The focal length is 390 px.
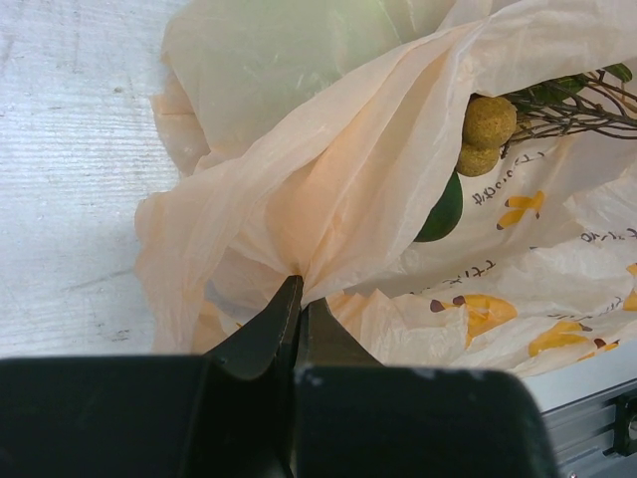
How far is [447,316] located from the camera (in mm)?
216

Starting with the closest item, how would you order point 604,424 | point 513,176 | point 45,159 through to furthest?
point 45,159
point 513,176
point 604,424

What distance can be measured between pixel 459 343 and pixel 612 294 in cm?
12.3

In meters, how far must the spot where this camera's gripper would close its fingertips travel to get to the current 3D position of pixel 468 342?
0.116

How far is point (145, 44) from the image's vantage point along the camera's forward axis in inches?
8.14

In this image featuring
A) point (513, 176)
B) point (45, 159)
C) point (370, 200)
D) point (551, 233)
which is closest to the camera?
point (370, 200)

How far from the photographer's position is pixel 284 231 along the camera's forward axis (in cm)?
15.4

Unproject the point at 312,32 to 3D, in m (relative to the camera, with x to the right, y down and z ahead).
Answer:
(-0.003, -0.129, 0.238)

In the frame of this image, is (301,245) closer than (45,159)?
Yes

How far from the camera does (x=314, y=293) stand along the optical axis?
0.411 ft

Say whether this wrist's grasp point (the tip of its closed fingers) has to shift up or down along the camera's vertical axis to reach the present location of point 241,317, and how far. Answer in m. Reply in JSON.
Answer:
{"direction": "down", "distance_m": 0.023}

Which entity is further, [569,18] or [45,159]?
[45,159]

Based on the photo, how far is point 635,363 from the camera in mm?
437

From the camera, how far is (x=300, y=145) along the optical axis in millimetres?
149

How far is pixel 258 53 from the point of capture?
228 millimetres

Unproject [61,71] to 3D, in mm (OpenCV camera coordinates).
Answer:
(-127, -86, 192)

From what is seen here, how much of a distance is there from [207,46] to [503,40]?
0.500 feet

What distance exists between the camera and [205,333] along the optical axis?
8.35 inches

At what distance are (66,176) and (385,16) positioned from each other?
0.706 feet

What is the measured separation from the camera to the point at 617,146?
0.286 metres

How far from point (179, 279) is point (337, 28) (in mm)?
182

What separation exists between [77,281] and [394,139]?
0.175 m

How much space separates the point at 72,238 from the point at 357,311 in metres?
0.153

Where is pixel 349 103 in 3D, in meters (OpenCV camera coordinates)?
(0.013, -0.054, 0.151)

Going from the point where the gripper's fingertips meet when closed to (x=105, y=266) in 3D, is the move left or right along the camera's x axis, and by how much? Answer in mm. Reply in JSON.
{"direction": "left", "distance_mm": 108}

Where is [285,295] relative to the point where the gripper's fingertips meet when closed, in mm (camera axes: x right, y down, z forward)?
(-5, -1, -27)

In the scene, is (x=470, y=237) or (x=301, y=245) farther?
(x=470, y=237)
